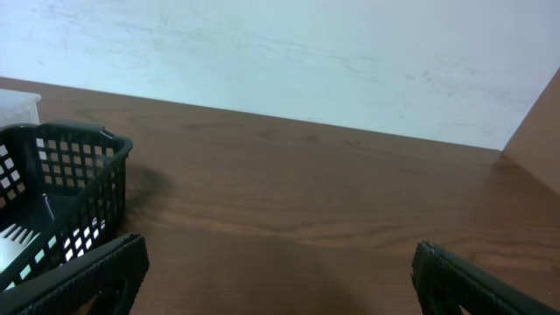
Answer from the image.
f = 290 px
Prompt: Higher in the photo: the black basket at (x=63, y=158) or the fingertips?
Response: the black basket at (x=63, y=158)

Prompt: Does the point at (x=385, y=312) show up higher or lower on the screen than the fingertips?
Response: lower

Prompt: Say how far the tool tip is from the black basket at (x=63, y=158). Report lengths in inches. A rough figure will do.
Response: approximately 13 inches

